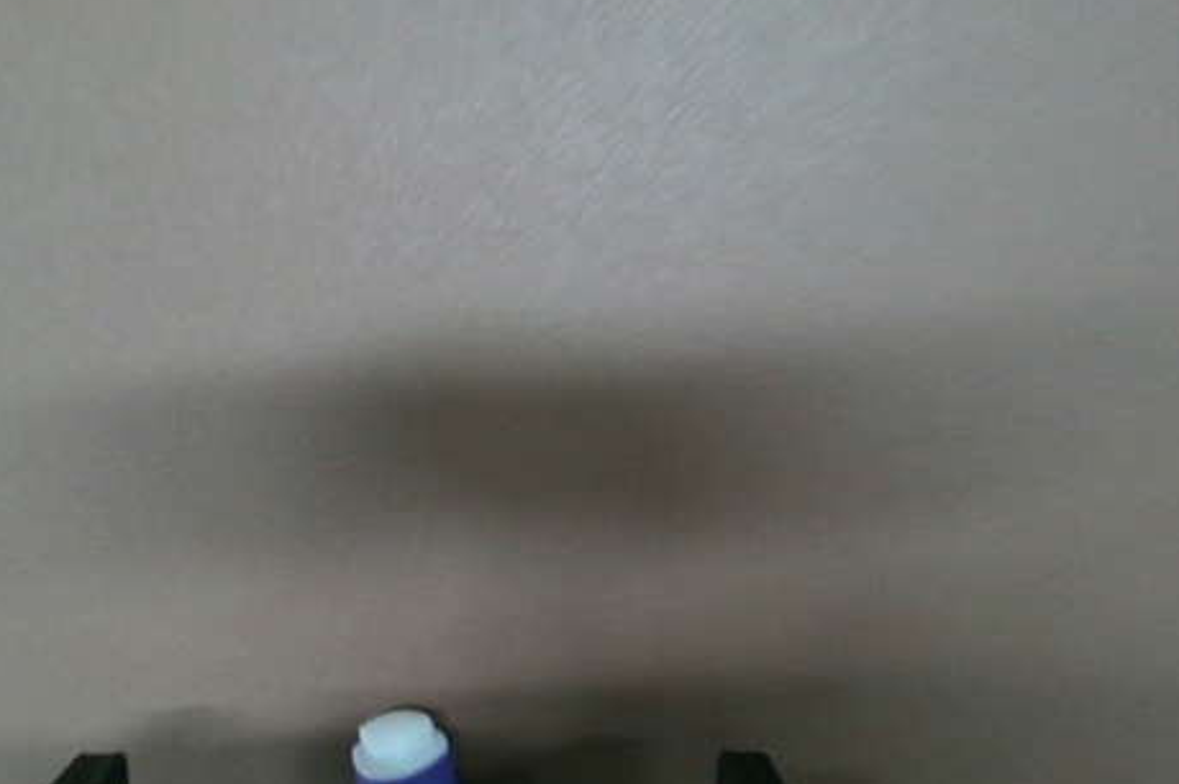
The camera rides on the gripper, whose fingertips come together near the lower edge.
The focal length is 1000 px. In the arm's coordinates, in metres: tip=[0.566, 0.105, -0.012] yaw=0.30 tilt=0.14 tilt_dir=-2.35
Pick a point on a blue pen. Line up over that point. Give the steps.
Blue pen: at (403, 754)
Going straight down, the gripper lands at: (425, 776)
Error right in the picture ≈ -0.001 m
Error up in the picture ≈ 0.012 m
Picture right, in the arm's axes = (cos(yaw), sin(yaw)) = (cos(0.30), sin(0.30)) = (0.955, 0.296)
Picture up, in the arm's axes = (-sin(yaw), cos(yaw)) = (-0.296, 0.955)
Move = error right × picture right + error up × picture up = -0.001 × (0.955, 0.296) + 0.012 × (-0.296, 0.955) = (-0.005, 0.011) m
Target = tip + move = (0.566, 0.105) + (-0.005, 0.011) = (0.561, 0.116) m
Distance to move = √((-0.005)² + 0.011²) = 0.012 m
Already lined up (within 0.02 m)? 0.012 < 0.02, so yes
